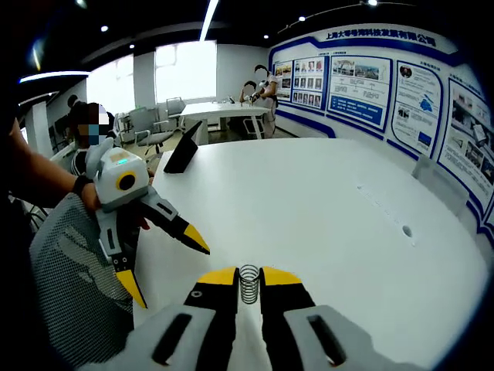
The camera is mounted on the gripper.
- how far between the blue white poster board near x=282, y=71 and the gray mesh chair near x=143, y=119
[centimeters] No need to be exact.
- 328 cm.
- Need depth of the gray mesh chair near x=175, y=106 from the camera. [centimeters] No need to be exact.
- 333 cm.
